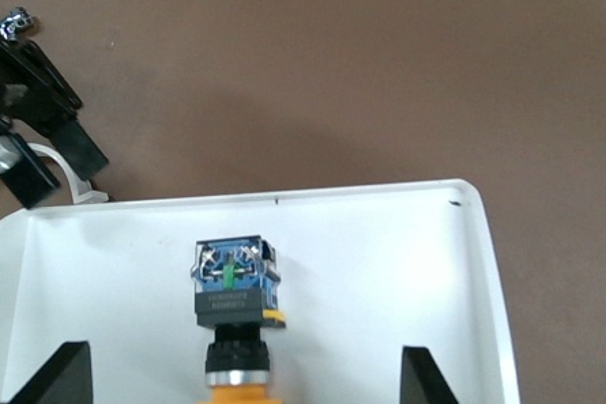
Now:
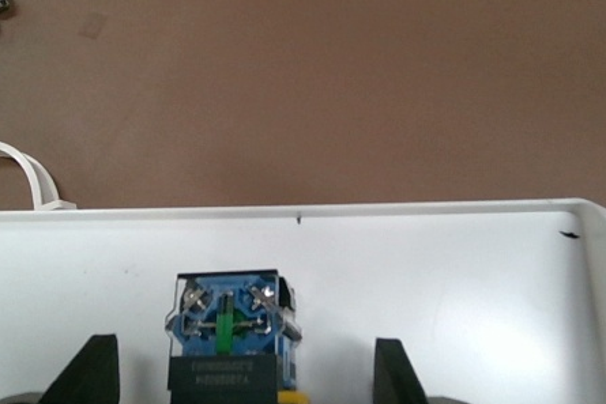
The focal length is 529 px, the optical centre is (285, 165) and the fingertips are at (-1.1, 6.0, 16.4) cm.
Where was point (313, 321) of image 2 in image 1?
[288, 268]
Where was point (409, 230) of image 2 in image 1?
[349, 205]
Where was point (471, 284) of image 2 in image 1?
[391, 240]
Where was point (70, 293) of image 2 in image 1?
[122, 260]
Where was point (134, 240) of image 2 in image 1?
[164, 221]
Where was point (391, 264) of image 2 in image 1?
[338, 229]
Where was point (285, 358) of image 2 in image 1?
[268, 291]
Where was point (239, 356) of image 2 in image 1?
[238, 290]
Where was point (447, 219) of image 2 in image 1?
[375, 197]
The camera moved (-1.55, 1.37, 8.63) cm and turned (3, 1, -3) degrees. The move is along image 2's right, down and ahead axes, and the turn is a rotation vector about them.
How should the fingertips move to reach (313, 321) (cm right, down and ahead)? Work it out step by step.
In image 1: (288, 268)
Lens distortion: small
Corrected for the turn = (288, 268) rotated by (-3, -1, 3) degrees = (273, 297)
Shift in x = 273 - 313 = -40 px
Pixels from centre = 273 - 285 = -12 px
Depth = (focal length * move right - pixels from centre * move ahead) / shift = (529 * (-1.55) - (-12) * 8.63) / (-40) = (-819.95 - (-103.56)) / (-40) = -716.39 / (-40) = 17.9 cm
Right of the camera = (x - centre x) * depth / focal length = (313 - 285) * 17.9 / 529 = 0.9 cm
Down from the camera = (y - centre y) * depth / focal length = (321 - 165) * 17.9 / 529 = 5.3 cm
Offset = (right, down, depth) - fingertips = (0.9, 5.3, 17.9) - (-1.1, 6.0, 16.4) = (2.0, -0.7, 1.5) cm
Between the fingers? no
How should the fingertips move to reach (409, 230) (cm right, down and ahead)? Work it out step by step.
In image 1: (349, 205)
Lens distortion: small
Corrected for the turn = (349, 205) rotated by (-3, -1, 3) degrees = (337, 236)
Shift in x = 337 - 409 = -72 px
Pixels from centre = 337 - 285 = 52 px
Depth = (focal length * move right - pixels from centre * move ahead) / shift = (529 * (-1.55) - 52 * 8.63) / (-72) = (-819.95 - 448.76) / (-72) = -1268.71 / (-72) = 17.6 cm
Right of the camera = (x - centre x) * depth / focal length = (409 - 285) * 17.6 / 529 = 4.1 cm
Down from the camera = (y - centre y) * depth / focal length = (230 - 165) * 17.6 / 529 = 2.2 cm
Offset = (right, down, depth) - fingertips = (4.1, 2.2, 17.6) - (-1.1, 6.0, 16.4) = (5.2, -3.8, 1.2) cm
Between the fingers? no
